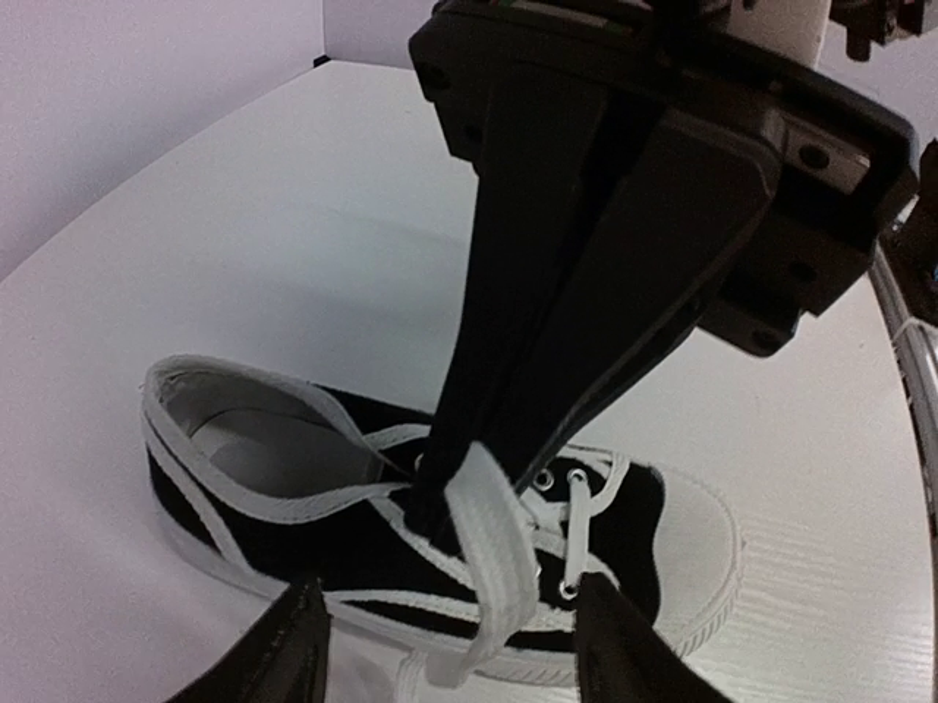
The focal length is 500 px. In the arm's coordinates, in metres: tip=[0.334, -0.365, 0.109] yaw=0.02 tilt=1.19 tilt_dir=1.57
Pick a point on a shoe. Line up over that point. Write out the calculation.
Shoe: at (282, 475)
Where the gripper would land: (443, 648)
Gap right in the picture ~ -0.065 m
Gap up in the picture ~ 0.063 m
Picture right, in the arm's axes = (cos(yaw), sin(yaw)) = (cos(0.02), sin(0.02)) = (1.000, 0.020)
Picture up, in the arm's axes = (-sin(yaw), cos(yaw)) = (-0.020, 1.000)
Move = gap right * picture right + gap up * picture up = -0.065 * (1.000, 0.020) + 0.063 * (-0.020, 1.000) = (-0.066, 0.062) m
New position = tip + move = (0.334, -0.365) + (-0.066, 0.062) = (0.268, -0.303) m
Length of the move = sqrt((-0.066)**2 + 0.062**2) = 0.091 m
Lined up to begin with (within 0.02 m)? 0.091 >= 0.02, so no
